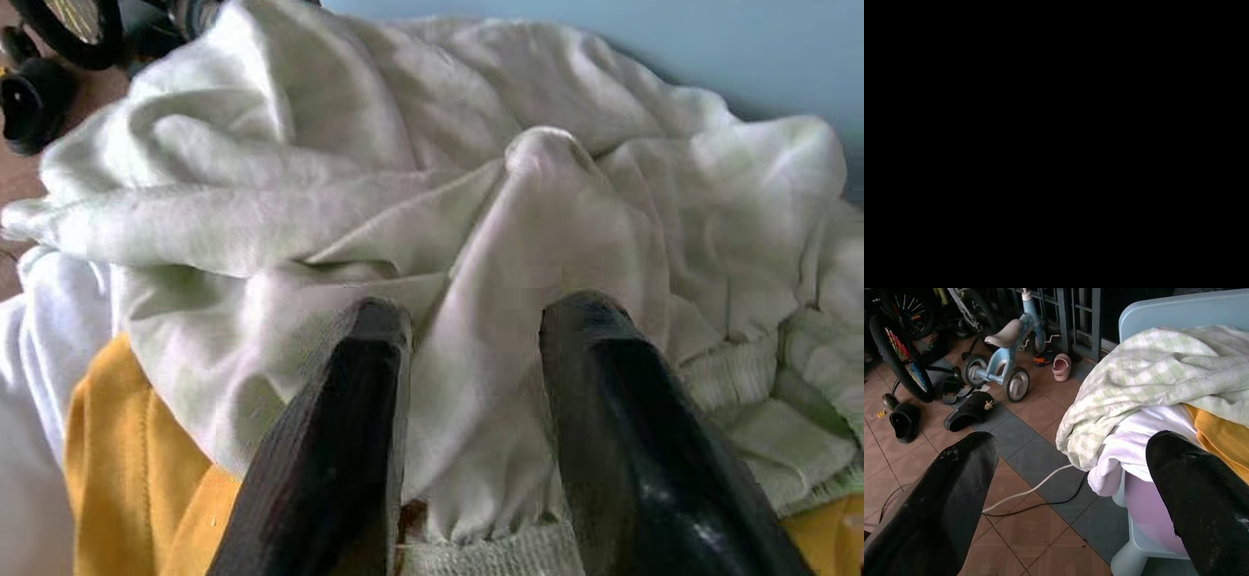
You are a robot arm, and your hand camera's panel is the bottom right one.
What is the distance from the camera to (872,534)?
53 mm

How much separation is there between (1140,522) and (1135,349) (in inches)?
13.60

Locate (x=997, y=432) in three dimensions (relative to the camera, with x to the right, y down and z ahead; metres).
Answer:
(-0.277, 0.008, 1.107)

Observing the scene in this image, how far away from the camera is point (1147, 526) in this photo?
19.20 inches

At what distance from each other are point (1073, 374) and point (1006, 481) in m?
0.663

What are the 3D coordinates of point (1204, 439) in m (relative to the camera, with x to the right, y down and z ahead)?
(0.146, 0.009, 0.243)

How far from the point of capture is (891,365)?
39.63 inches

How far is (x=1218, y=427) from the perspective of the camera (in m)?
0.246

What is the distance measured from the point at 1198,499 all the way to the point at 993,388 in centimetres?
130.9

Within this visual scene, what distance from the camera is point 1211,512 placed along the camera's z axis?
0.063 meters

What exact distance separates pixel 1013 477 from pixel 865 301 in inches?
40.84

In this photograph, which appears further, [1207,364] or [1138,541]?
[1138,541]

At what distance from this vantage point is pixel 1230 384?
24.1 cm

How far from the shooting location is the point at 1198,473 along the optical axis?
68mm

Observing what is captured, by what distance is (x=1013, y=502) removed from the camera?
908 mm

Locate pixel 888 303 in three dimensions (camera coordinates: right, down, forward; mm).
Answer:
(-853, -635, 1219)

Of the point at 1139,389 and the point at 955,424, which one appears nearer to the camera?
the point at 1139,389

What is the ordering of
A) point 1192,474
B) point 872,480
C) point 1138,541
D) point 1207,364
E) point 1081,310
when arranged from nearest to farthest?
1. point 1192,474
2. point 1207,364
3. point 1138,541
4. point 872,480
5. point 1081,310

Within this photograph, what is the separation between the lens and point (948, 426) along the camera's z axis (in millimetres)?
1091

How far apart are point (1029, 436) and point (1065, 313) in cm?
66.6

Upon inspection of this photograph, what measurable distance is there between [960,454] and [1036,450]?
3.131ft

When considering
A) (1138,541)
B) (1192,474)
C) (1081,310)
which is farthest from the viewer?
(1081,310)

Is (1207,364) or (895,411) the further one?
(895,411)
